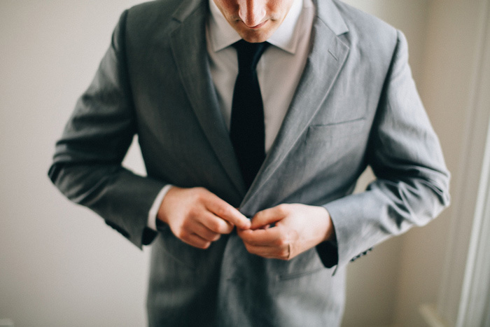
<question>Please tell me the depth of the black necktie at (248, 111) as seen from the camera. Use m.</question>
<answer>0.617 metres</answer>
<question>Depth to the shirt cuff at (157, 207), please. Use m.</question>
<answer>0.634 metres</answer>
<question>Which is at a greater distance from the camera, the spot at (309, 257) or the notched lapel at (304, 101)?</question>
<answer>the spot at (309, 257)</answer>
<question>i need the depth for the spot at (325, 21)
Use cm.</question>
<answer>61.4 centimetres</answer>
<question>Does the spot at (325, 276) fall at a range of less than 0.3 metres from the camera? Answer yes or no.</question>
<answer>no</answer>
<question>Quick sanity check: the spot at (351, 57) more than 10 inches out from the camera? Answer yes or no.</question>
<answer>yes</answer>
